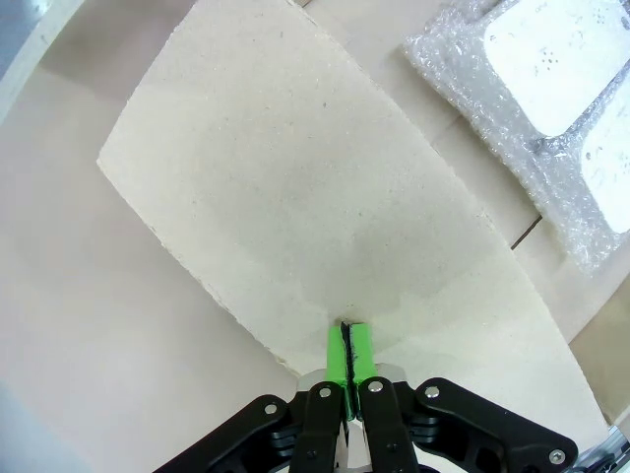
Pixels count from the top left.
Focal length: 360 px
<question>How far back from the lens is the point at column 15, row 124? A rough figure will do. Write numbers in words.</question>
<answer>Twenty-two centimetres</answer>
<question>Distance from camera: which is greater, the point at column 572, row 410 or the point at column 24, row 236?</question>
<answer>The point at column 24, row 236</answer>
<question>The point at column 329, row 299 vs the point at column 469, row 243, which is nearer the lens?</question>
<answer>The point at column 469, row 243</answer>
